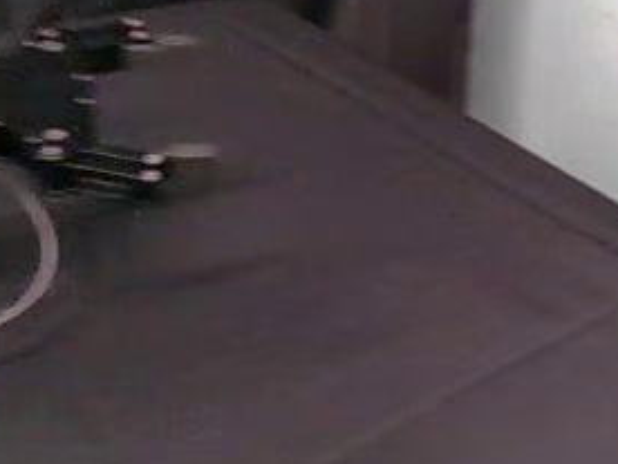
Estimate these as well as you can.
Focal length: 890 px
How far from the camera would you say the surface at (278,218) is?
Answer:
21.8 in
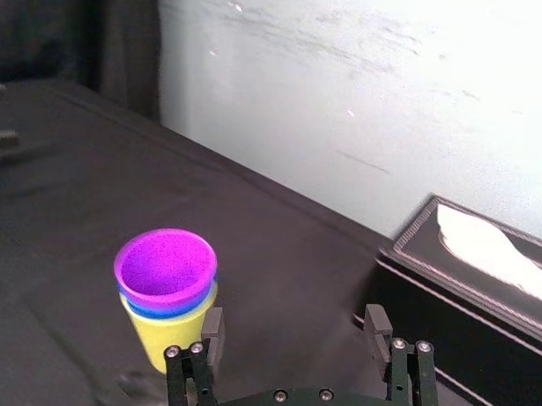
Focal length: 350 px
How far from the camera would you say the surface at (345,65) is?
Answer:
25.8 in
